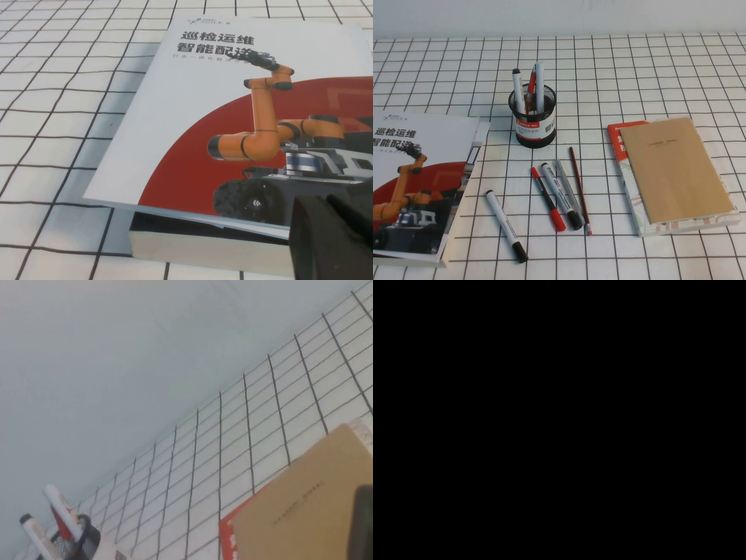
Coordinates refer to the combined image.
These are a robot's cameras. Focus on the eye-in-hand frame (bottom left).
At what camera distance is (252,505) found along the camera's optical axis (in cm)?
48.0

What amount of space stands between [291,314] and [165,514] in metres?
0.344

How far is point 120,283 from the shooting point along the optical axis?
74.5 cm

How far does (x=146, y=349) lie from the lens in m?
0.796

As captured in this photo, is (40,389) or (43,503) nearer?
(40,389)

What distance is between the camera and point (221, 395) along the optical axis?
0.813 m

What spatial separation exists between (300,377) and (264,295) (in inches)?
6.16

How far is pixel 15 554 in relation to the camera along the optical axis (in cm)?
100.9

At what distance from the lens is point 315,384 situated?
2.012 feet

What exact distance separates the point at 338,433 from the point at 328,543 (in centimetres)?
11.5

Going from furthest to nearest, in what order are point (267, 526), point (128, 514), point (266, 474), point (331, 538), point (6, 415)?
point (6, 415), point (128, 514), point (266, 474), point (267, 526), point (331, 538)

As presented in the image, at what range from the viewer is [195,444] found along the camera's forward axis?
0.749 metres

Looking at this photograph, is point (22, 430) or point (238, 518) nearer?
point (238, 518)

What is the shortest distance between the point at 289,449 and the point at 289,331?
278 millimetres

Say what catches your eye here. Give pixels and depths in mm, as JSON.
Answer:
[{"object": "brown notebook", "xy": [300, 546], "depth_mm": 391}]

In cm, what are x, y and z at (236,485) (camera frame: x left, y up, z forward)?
(-5.7, -7.5, 57.9)

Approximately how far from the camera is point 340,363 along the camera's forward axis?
60.6 cm

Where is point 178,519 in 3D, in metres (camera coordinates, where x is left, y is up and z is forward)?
(0.009, -0.121, 0.626)
